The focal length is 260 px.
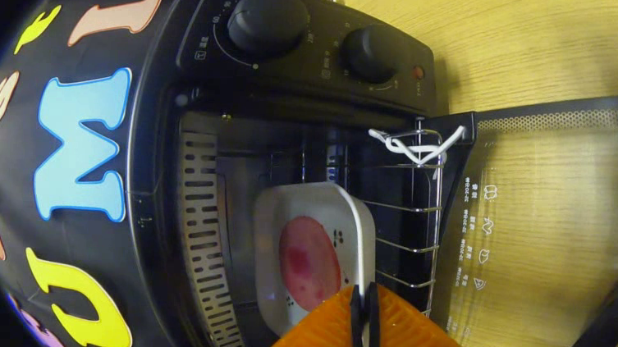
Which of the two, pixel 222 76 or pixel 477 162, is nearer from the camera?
pixel 222 76

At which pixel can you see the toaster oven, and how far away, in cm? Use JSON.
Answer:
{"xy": [299, 125], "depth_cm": 13.9}

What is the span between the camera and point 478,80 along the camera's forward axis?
0.472 feet

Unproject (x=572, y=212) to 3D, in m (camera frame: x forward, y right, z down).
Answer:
(0.087, 0.138, 0.024)

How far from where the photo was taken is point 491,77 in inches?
5.35

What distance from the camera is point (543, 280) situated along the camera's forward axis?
9.2 cm

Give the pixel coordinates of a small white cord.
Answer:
[416,152]

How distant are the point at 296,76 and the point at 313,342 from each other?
13.1 centimetres

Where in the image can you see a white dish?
(347,222)

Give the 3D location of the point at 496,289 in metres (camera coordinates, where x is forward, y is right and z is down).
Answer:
(0.116, 0.110, 0.084)

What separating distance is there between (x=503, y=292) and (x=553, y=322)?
4.5cm

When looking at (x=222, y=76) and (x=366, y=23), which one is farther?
(x=366, y=23)

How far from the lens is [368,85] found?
0.438ft

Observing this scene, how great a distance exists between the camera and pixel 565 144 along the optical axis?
0.310ft

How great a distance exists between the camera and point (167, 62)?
0.295 ft

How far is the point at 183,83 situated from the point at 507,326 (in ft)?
0.76

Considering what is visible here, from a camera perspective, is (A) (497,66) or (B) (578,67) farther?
(A) (497,66)

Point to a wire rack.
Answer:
(414,224)

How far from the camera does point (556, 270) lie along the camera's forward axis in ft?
0.29

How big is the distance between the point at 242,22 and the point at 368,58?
0.220ft

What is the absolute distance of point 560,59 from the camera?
9.2 centimetres
